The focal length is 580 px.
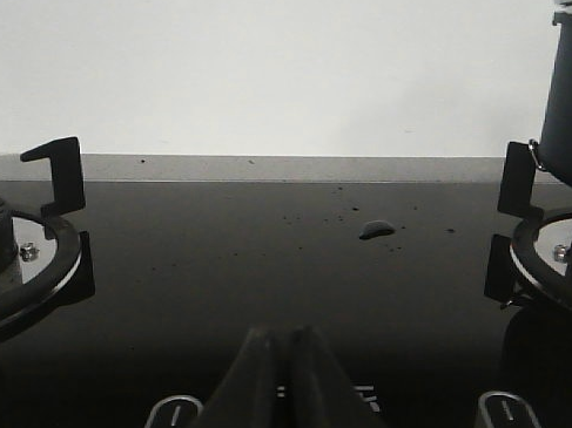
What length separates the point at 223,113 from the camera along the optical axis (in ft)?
1.816

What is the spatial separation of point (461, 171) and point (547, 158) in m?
0.207

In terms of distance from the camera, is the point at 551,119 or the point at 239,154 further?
the point at 239,154

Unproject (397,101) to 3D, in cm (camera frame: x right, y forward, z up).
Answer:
(10.8, 55.7, 10.9)

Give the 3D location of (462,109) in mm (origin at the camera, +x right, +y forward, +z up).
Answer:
(171, 563, 102)

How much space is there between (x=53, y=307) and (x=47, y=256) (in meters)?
0.048

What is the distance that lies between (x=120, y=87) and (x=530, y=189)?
14.39 inches

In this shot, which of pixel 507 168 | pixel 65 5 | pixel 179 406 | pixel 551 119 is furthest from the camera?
pixel 65 5

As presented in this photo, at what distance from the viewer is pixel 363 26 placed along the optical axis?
528 mm

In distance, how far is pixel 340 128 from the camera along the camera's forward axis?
56.5cm

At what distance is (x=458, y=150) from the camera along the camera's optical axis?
580mm

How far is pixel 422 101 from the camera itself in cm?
55.8

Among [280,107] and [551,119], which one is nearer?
[551,119]

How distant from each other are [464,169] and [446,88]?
0.266 feet

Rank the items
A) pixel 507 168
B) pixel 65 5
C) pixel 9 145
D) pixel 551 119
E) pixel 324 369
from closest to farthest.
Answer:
1. pixel 324 369
2. pixel 551 119
3. pixel 507 168
4. pixel 65 5
5. pixel 9 145

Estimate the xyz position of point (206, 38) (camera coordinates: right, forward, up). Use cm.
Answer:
(-7.3, 52.4, 16.0)

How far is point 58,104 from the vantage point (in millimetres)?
543

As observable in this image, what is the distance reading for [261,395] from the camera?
0.280 feet

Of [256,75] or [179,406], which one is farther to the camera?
[256,75]

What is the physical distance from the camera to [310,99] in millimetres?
552

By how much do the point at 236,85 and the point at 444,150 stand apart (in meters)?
0.216

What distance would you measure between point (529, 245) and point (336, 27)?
27.5cm

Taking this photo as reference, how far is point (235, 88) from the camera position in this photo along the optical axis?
0.544 metres
